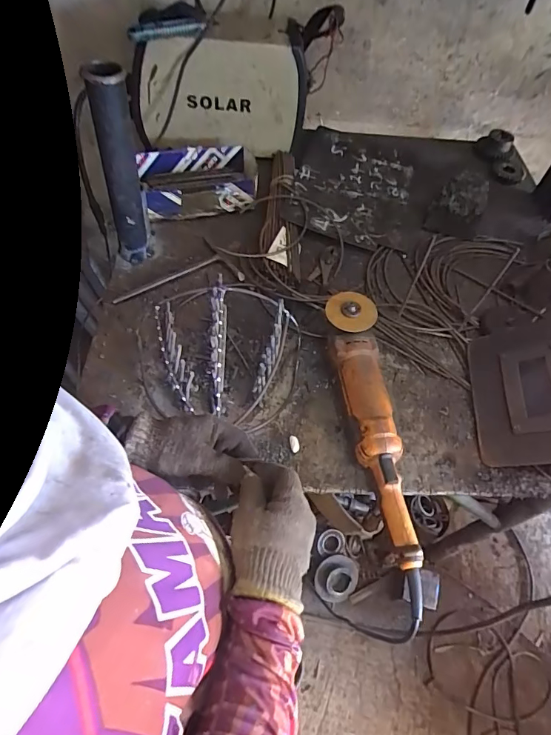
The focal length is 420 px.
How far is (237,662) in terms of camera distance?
0.344 metres

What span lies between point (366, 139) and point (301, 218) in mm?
401

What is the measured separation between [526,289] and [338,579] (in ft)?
3.032

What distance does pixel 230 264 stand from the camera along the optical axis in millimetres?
763

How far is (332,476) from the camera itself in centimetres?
57.0

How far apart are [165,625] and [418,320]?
609mm

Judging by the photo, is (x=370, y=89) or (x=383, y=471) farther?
(x=370, y=89)

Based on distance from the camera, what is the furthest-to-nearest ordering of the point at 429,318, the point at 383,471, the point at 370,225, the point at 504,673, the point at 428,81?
the point at 504,673 > the point at 428,81 > the point at 370,225 > the point at 429,318 > the point at 383,471

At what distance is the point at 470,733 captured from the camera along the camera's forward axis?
1108mm

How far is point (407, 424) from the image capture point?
0.631 m

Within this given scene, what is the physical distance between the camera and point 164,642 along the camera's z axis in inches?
10.21

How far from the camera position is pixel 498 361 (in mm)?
641

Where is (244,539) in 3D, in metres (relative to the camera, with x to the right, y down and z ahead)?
(-0.031, 0.167, 0.413)

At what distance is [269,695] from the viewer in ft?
1.079

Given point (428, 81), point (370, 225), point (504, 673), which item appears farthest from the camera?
point (504, 673)

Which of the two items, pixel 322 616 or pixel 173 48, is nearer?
pixel 173 48

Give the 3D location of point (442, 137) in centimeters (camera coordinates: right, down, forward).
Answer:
(43.3, -59.6, 110.0)

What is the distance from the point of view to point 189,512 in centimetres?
41.2

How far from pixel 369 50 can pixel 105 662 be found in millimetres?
1146

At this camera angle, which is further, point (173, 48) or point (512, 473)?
point (173, 48)

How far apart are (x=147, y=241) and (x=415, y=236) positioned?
0.520m

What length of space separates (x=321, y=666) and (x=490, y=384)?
97.4cm

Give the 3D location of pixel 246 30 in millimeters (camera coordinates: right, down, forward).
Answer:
(-52, -602, 759)
